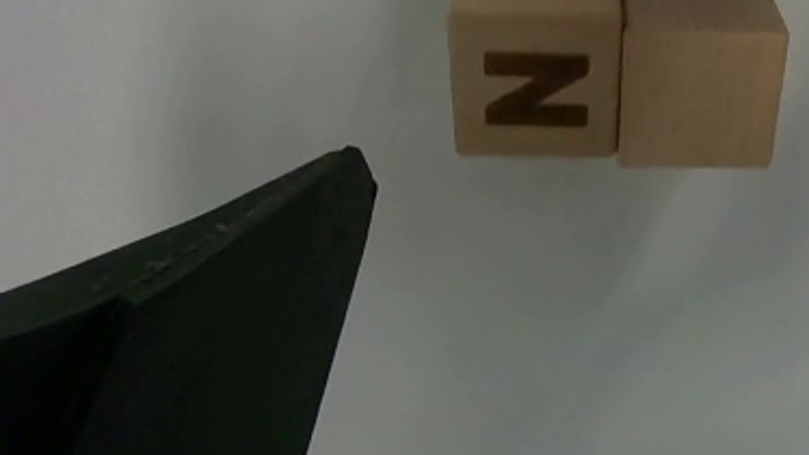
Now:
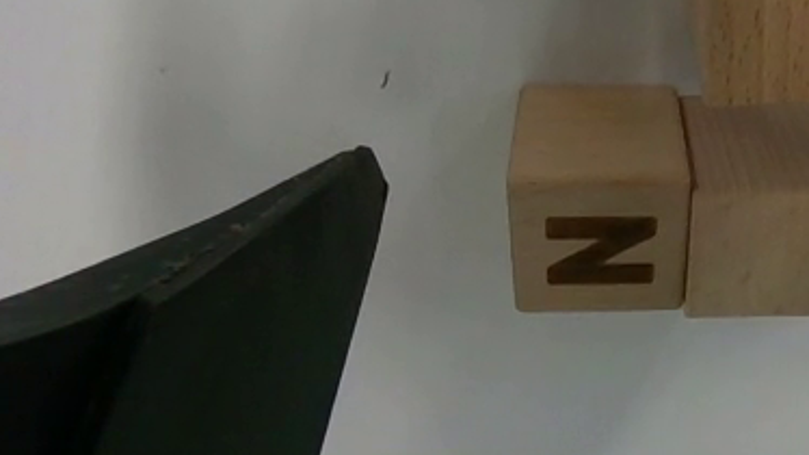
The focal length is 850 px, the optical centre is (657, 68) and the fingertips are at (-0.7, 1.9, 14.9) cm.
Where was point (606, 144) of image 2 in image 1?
out of view
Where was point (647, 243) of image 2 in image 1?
[581, 83]
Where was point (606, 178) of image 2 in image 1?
[542, 14]
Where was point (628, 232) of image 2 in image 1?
[562, 71]
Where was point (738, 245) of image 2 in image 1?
[669, 88]
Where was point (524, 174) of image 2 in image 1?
[464, 7]
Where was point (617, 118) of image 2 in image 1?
out of view
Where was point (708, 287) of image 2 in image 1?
[640, 133]
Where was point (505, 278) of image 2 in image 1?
[446, 124]
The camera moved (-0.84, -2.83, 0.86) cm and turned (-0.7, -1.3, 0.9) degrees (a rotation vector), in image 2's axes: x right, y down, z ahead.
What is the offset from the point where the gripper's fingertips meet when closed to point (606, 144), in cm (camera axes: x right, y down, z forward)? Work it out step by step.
In image 1: out of view, so can't triangulate
Depth ≈ 14.4 cm
Right of the camera = (x − centre x) × depth / focal length = (606 − 657) × 14.4 / 850 = -0.9 cm
Down from the camera = (y − centre y) × depth / focal length = (144 − 68) × 14.4 / 850 = 1.3 cm
Offset = (right, down, depth) − fingertips = (-0.9, 1.3, 14.4) − (-0.7, 1.9, 14.9) = (-0.2, -0.6, -0.5) cm
Between the fingers? yes
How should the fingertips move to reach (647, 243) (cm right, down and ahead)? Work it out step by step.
In image 1: (581, 83)
Lens distortion: small
Corrected for the turn = (581, 83) rotated by (0.7, 1.3, -0.9) degrees = (601, 74)
Shift in y = 74 − 243 = -169 px
Pixels from centre = 74 − 68 = 6 px
Depth = (focal length × move down − pixels from centre × move ahead) / shift = (850 × (-2.83) − 6 × 0.86) / (-169) = (-2405.5 − 5.16) / (-169) = -2410.66 / (-169) = 14.3 cm
Right of the camera = (x − centre x) × depth / focal length = (647 − 657) × 14.3 / 850 = -0.2 cm
Down from the camera = (y − centre y) × depth / focal length = (243 − 68) × 14.3 / 850 = 2.9 cm
Offset = (right, down, depth) − fingertips = (-0.2, 2.9, 14.3) − (-0.7, 1.9, 14.9) = (0.5, 1.0, -0.6) cm
Between the fingers? yes
